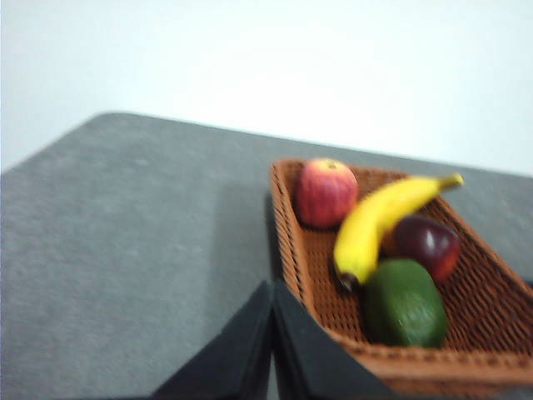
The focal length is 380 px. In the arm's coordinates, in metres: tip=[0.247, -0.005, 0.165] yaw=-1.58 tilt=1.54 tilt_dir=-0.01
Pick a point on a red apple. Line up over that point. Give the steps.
Red apple: at (326, 192)
Going straight down, the gripper lands: below the image
Error right in the image ≈ 0.066 m
Error up in the image ≈ 0.268 m
Image right, in the arm's axes = (cos(yaw), sin(yaw)) = (cos(-1.58), sin(-1.58)) = (-0.009, -1.000)
Image up, in the arm's axes = (-sin(yaw), cos(yaw)) = (1.000, -0.009)
Move = error right · image right + error up · image up = 0.066 · (-0.009, -1.000) + 0.268 · (1.000, -0.009) = (0.267, -0.068) m
Target = tip + move = (0.247, -0.005) + (0.267, -0.068) = (0.514, -0.073) m
Length of the move = √(0.267² + (-0.068)²) = 0.276 m
Lined up to begin with (within 0.02 m)? 0.276 ≥ 0.02, so no
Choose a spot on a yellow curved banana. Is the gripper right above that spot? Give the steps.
Yellow curved banana: at (383, 222)
Going straight down, the gripper lands: below the image
Error right in the image ≈ 0.126 m
Error up in the image ≈ 0.250 m
Image right, in the arm's axes = (cos(yaw), sin(yaw)) = (cos(-1.58), sin(-1.58)) = (-0.009, -1.000)
Image up, in the arm's axes = (-sin(yaw), cos(yaw)) = (1.000, -0.009)
Move = error right · image right + error up · image up = 0.126 · (-0.009, -1.000) + 0.250 · (1.000, -0.009) = (0.249, -0.128) m
Target = tip + move = (0.247, -0.005) + (0.249, -0.128) = (0.496, -0.133) m
Length of the move = √(0.249² + (-0.128)²) = 0.280 m
Lined up (within 0.02 m)? 0.280 ≥ 0.02, so no
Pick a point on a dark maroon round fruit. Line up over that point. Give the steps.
Dark maroon round fruit: at (427, 245)
Going straight down, the gripper lands: below the image
Error right in the image ≈ 0.147 m
Error up in the image ≈ 0.192 m
Image right, in the arm's axes = (cos(yaw), sin(yaw)) = (cos(-1.58), sin(-1.58)) = (-0.009, -1.000)
Image up, in the arm's axes = (-sin(yaw), cos(yaw)) = (1.000, -0.009)
Move = error right · image right + error up · image up = 0.147 · (-0.009, -1.000) + 0.192 · (1.000, -0.009) = (0.191, -0.149) m
Target = tip + move = (0.247, -0.005) + (0.191, -0.149) = (0.438, -0.154) m
Length of the move = √(0.191² + (-0.149)²) = 0.242 m
Lined up to begin with (within 0.02 m)? 0.242 ≥ 0.02, so no
